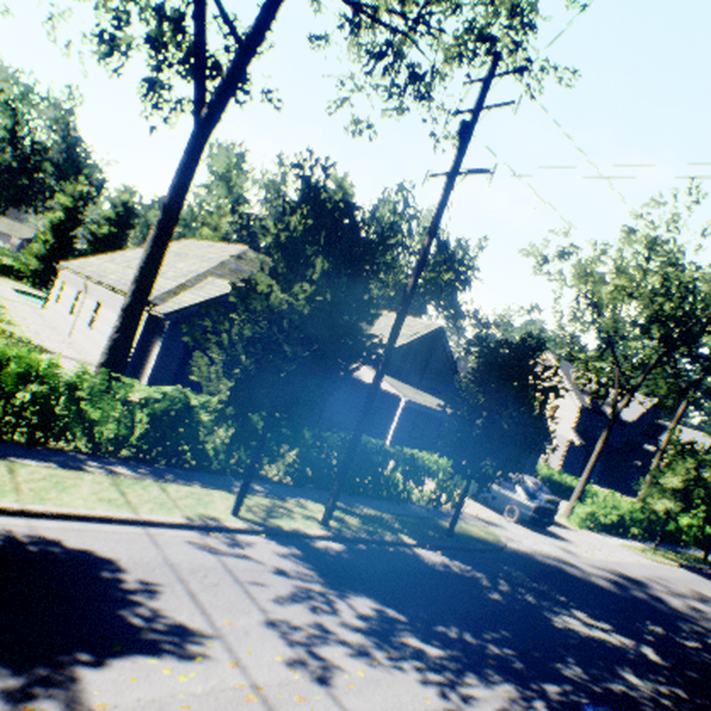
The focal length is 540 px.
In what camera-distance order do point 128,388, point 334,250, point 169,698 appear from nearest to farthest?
point 169,698 < point 334,250 < point 128,388

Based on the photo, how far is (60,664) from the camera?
5.75 m

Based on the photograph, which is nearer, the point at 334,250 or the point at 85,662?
the point at 85,662

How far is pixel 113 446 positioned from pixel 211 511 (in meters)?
2.80

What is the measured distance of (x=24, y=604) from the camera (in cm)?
655

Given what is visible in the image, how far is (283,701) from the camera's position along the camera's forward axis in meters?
6.21

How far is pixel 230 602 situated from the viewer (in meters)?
8.07

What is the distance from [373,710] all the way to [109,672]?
3035 mm

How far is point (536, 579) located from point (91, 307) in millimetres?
25457

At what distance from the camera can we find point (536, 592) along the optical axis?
44.4 ft

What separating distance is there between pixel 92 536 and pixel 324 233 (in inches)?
259

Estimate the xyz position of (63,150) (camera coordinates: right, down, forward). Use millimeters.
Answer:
(-36838, -26059, 73937)

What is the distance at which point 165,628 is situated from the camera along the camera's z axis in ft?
22.7

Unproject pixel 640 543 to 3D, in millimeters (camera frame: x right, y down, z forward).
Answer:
(15834, 10446, 28582)

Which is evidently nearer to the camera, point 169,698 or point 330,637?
point 169,698

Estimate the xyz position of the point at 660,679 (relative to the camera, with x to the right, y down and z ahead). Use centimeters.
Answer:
(626, 664, 1047)

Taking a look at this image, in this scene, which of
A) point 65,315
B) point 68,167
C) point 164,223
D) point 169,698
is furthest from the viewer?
point 68,167

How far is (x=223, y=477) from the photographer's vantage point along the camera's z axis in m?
14.0

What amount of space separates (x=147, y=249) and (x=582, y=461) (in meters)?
50.5

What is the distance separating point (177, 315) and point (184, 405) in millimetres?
9016

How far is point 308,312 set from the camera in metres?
10.5

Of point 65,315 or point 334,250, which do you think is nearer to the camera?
point 334,250

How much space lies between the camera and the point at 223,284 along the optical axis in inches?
935
